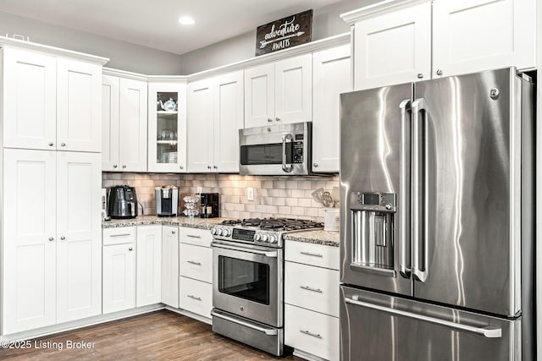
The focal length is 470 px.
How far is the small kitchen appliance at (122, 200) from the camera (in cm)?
454.3
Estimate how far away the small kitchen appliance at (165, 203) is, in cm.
485.2
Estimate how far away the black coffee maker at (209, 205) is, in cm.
478.1
